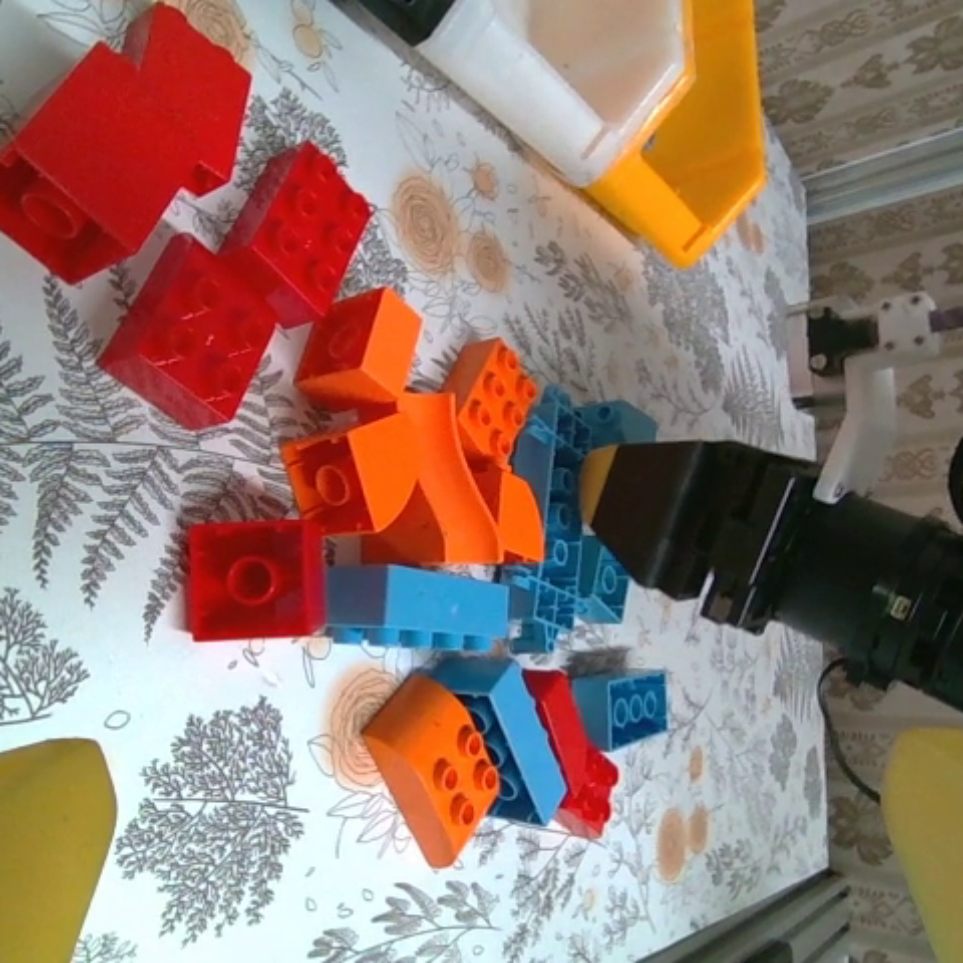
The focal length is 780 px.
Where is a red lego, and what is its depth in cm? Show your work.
Pixel: (255, 586)
Edge pixels: (252, 522), (258, 636)
Size in the image = sqrt((258 - 252)**2 + (636 - 522)**2) = 114 px
True size ~ 3.1 cm
Depth = focal length * true size / size in the image = 780 * 3.1 / 114 = 21.2 cm
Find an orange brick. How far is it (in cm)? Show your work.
Pixel: (424, 743)
Edge pixels: (398, 691), (471, 834)
Size in the image = sqrt((471 - 398)**2 + (834 - 691)**2) = 161 px
True size ~ 5.6 cm
Depth = focal length * true size / size in the image = 780 * 5.6 / 161 = 27.1 cm
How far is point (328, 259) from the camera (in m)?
0.243
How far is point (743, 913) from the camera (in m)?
0.531
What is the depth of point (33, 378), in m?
0.188
